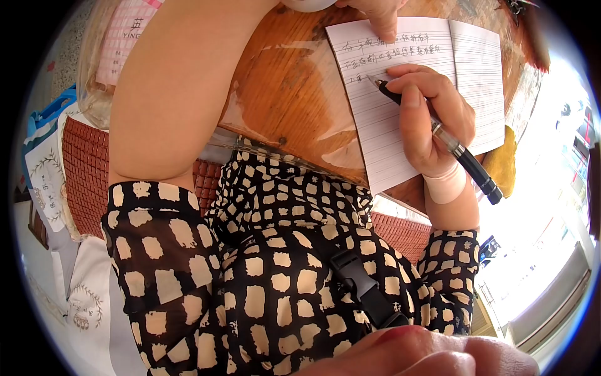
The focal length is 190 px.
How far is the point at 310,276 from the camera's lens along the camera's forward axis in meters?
0.174

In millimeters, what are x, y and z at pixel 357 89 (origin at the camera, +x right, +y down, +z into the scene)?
(44, -88, 147)

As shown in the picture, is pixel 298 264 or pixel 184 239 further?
pixel 298 264

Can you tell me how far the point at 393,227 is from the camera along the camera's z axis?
2.217 ft

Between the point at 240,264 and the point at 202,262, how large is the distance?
37 millimetres

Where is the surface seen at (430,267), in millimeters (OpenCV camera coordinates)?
(178, 110, 219)

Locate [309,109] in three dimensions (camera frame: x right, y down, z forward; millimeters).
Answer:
(2, -71, 156)

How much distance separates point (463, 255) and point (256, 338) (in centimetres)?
27.5

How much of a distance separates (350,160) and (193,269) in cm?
17.7

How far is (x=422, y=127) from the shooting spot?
0.340 ft

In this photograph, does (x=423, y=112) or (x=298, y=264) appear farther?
(x=298, y=264)

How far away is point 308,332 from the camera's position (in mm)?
122

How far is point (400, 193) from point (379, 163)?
0.072 m

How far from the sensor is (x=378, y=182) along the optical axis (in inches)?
8.54

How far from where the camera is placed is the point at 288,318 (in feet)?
0.457

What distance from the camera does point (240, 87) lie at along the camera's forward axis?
0.133 m

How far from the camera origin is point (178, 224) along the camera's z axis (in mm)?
114

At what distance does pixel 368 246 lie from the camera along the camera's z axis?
21.3 cm

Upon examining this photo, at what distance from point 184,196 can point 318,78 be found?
14.8 cm

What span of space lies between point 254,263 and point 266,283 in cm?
2.1
